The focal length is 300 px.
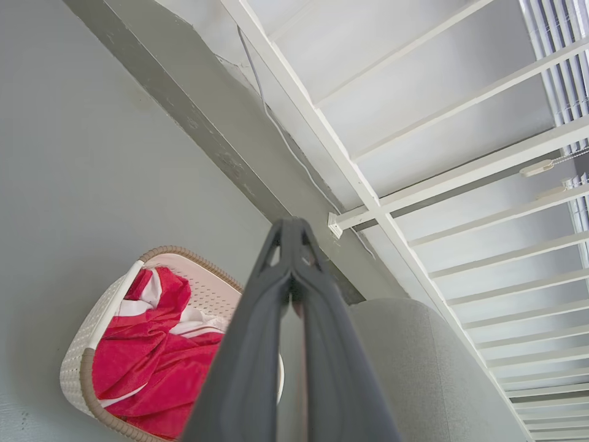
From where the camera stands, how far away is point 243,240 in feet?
2.514

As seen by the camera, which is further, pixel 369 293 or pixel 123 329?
pixel 369 293

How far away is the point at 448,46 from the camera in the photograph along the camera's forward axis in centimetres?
85.5

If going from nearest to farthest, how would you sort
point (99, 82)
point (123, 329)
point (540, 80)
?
point (123, 329), point (99, 82), point (540, 80)

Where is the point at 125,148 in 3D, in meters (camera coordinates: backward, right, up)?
(-0.573, -0.337, 0.145)

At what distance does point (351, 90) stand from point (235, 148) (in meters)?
0.468

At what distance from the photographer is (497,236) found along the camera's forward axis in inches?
44.20

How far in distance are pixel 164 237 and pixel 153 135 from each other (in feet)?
0.782

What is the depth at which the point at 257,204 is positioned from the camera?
85.6 cm

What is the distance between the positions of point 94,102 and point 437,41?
894mm

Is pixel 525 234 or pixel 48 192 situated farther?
pixel 525 234

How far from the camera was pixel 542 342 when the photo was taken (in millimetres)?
1334

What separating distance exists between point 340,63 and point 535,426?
6.825 ft

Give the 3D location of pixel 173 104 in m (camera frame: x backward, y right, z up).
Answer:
(-0.684, -0.285, 0.277)

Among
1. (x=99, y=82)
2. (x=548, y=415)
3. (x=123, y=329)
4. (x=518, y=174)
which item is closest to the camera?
(x=123, y=329)

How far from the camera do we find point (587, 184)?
0.889 m

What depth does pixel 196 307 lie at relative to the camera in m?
0.515

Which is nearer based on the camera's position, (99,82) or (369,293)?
(99,82)

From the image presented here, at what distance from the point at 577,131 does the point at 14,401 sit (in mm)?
1179

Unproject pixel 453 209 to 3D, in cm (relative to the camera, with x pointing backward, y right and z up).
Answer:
(-117.3, 60.3, 4.7)

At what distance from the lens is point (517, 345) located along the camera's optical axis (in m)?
1.372

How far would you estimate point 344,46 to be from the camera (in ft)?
2.947

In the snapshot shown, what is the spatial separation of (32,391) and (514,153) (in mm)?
1079
